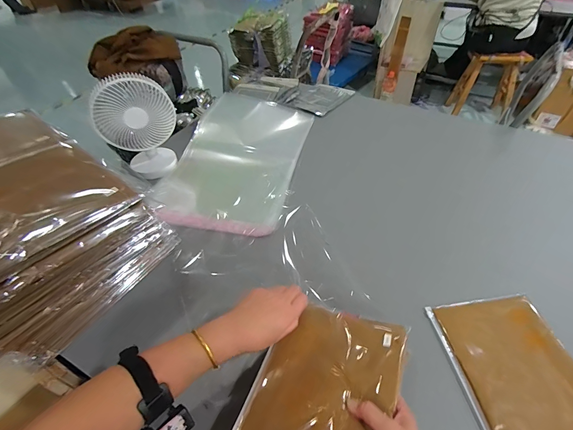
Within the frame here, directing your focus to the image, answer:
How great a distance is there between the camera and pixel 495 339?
0.528m

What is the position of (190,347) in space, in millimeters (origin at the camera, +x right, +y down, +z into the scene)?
(-125, 173, 408)

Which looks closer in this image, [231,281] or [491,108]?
[231,281]

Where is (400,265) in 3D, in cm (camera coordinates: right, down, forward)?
(39.3, 17.2, 104.3)

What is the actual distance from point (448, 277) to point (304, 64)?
1263 mm

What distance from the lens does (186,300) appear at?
0.620 meters

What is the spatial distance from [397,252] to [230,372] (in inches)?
28.45

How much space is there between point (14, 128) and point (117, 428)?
535 millimetres

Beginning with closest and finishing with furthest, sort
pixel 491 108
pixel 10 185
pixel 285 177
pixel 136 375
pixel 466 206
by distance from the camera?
pixel 136 375
pixel 10 185
pixel 285 177
pixel 466 206
pixel 491 108

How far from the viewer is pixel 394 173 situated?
1042 millimetres

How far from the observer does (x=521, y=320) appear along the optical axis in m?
0.537

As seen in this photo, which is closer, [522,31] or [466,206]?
[466,206]

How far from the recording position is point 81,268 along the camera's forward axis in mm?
493

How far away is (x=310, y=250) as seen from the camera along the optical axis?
699mm

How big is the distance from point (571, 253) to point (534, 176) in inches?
10.04

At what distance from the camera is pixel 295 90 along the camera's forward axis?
1.203 m

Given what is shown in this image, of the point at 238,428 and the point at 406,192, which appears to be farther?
the point at 406,192

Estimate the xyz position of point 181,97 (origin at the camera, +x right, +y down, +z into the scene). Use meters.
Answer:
(-0.427, -0.483, 1.299)

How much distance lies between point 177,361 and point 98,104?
2.040ft

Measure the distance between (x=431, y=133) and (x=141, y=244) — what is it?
958 mm

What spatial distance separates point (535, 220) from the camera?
0.862 metres

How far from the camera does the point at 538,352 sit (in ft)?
1.634

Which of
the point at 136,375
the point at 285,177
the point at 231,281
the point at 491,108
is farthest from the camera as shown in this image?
the point at 491,108
